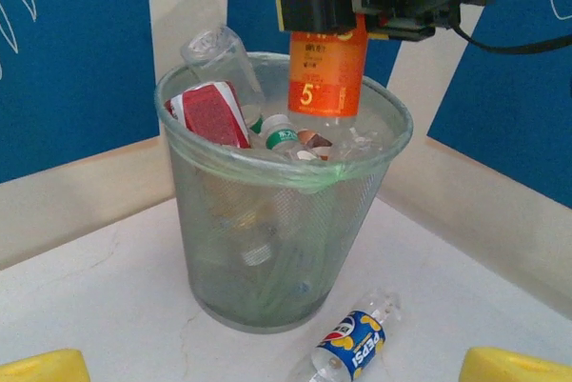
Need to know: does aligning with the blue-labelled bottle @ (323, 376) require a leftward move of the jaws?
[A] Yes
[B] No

B

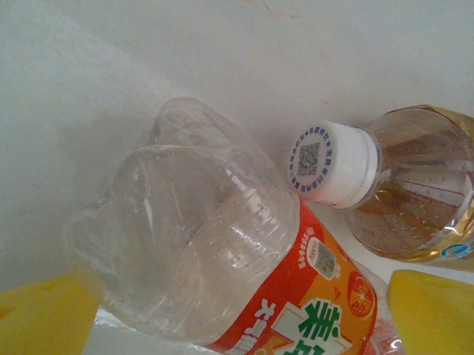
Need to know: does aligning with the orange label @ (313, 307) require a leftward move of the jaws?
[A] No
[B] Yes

A

